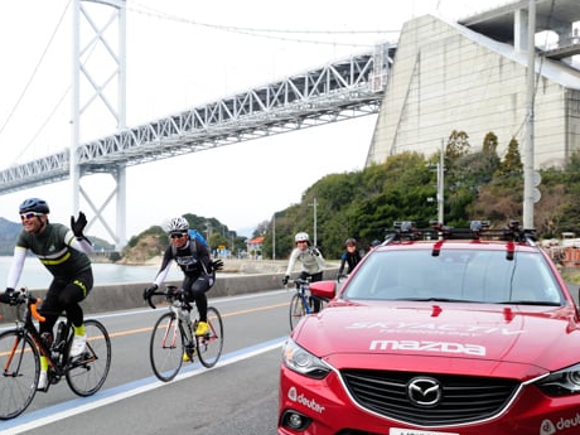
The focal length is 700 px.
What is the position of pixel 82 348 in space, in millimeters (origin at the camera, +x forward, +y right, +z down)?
(6271, -1905, 1205)

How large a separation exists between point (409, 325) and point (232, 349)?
6094 mm

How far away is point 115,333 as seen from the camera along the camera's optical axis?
1133cm

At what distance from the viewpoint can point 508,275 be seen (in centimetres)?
525

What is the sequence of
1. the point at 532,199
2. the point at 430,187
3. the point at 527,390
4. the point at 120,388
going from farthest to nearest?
the point at 430,187, the point at 532,199, the point at 120,388, the point at 527,390

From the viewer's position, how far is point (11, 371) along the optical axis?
18.4 ft

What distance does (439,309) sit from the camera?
465cm

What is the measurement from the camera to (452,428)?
354 centimetres

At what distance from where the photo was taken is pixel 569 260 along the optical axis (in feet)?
145

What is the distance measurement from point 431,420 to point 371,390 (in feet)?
1.11

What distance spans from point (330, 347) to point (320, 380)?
0.71 ft

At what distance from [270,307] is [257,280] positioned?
29.3 ft

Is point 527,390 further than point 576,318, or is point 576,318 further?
point 576,318

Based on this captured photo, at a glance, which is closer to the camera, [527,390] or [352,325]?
[527,390]

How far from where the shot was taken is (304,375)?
3955 millimetres

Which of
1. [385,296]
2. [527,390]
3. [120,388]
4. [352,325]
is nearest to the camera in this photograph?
[527,390]

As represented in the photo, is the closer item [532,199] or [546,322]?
[546,322]

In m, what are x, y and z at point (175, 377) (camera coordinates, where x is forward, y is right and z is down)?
(7.60, -1.26, 1.77)

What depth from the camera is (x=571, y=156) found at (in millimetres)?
68246

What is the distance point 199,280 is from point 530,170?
17.7m

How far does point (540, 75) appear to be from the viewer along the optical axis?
67.0 m

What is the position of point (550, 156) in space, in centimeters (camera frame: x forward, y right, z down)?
(7022, 2500, -577)

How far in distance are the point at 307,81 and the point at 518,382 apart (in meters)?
77.5
